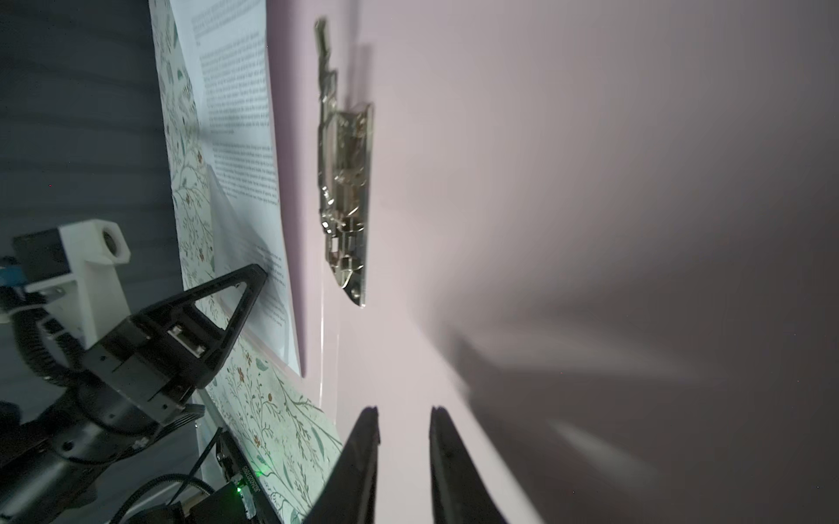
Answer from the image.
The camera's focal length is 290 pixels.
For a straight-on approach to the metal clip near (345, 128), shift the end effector 2.3 centimetres left and 7.7 centimetres up.
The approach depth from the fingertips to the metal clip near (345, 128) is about 7.0 centimetres.
